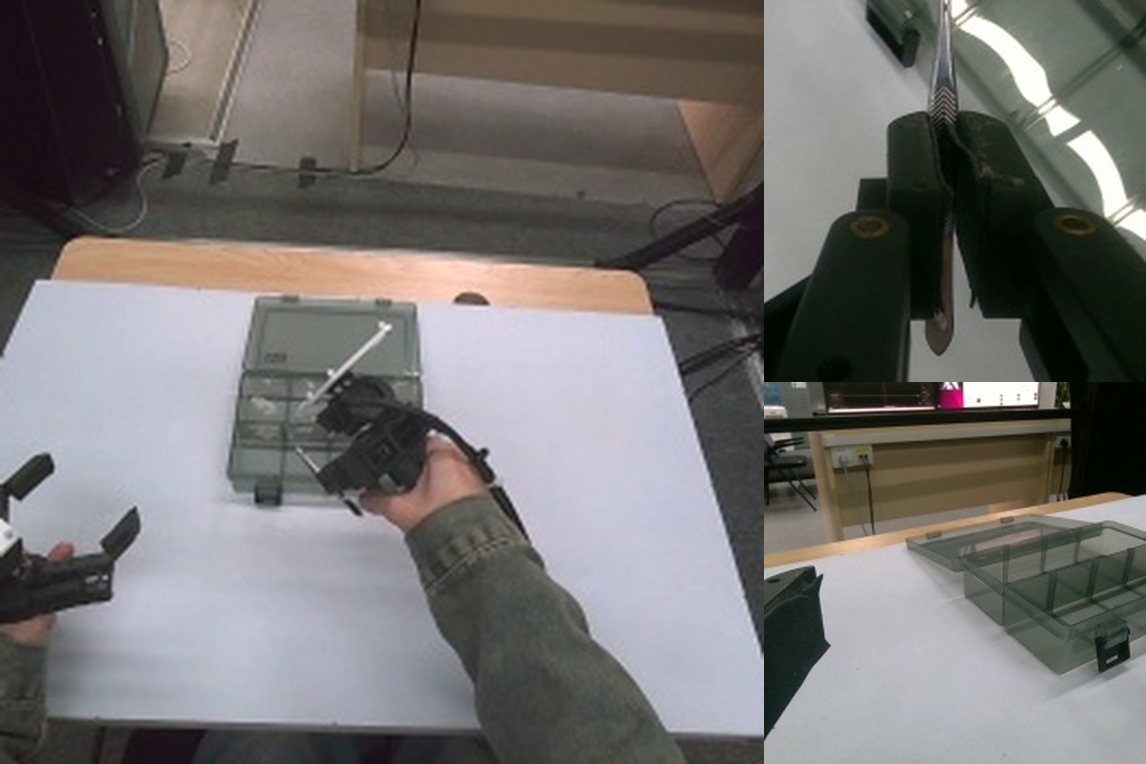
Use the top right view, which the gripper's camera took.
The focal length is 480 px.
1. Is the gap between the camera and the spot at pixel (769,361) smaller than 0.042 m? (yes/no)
no
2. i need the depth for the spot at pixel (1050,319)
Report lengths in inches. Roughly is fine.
3 in
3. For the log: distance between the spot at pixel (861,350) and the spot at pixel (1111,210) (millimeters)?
148 mm
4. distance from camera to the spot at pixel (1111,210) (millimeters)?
183 mm
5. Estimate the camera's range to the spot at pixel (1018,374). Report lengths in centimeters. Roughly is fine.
19 cm
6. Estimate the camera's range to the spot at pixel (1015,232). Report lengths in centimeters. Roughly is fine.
8 cm
